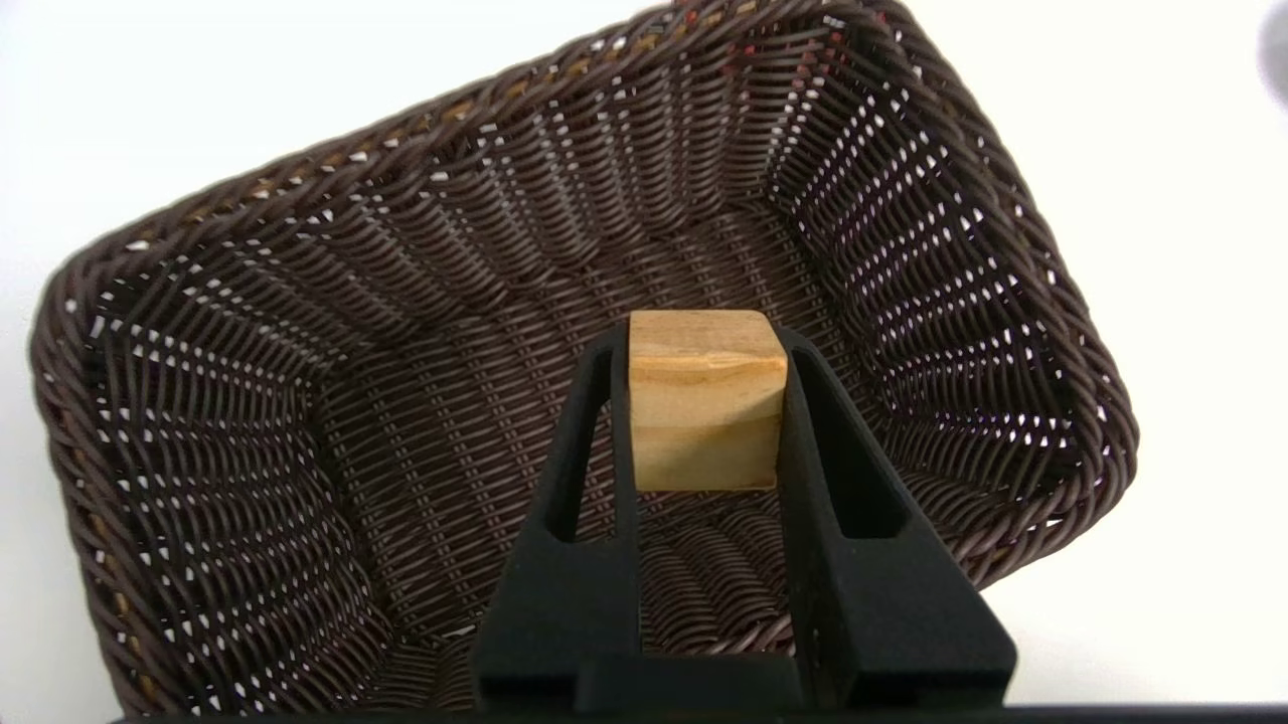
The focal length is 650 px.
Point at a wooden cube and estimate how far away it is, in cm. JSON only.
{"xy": [707, 401], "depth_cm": 10.5}
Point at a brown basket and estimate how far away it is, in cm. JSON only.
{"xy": [1057, 332], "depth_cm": 19.5}
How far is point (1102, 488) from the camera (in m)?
0.189
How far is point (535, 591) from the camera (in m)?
0.073
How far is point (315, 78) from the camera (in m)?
0.308
